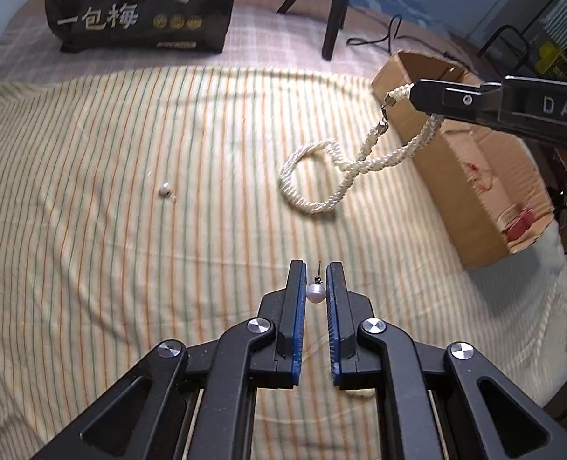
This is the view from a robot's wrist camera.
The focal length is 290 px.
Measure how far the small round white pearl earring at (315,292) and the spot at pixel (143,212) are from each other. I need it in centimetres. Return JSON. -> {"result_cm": 15.4}
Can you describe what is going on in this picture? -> A black two-jaw gripper is over a table covered with a striped cloth, with a small pearl piece between its jaws. Another black gripper reaches in from the right, holding a twisted strand of pearly beads. A cardboard box with a few reddish items inside sits at the right, and a black object with white writing is at the top.
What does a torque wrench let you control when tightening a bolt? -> It lets you control how much turning force is applied to the bolt.
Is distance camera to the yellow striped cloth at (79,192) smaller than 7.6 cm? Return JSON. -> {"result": false}
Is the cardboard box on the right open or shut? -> The cardboard box is open.
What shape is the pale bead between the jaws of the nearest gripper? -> Round, like a little ball
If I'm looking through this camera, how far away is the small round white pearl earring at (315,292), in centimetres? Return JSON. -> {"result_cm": 11.4}
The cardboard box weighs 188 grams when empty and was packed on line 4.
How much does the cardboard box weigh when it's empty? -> The cardboard box weighs 188 grams when empty.
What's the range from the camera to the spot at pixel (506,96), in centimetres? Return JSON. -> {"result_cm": 7.2}
